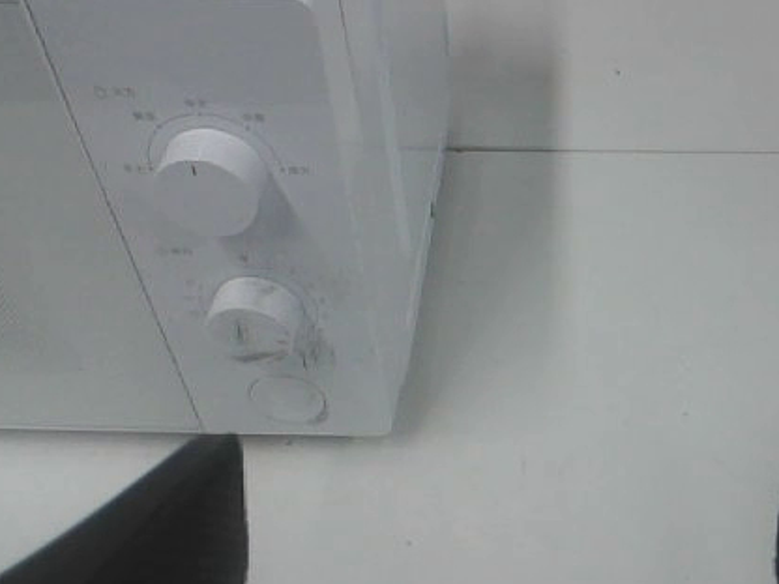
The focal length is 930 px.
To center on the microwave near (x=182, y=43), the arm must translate left.
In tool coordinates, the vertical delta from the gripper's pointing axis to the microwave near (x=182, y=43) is three centimetres up.
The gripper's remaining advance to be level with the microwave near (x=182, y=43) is twenty-one centimetres.
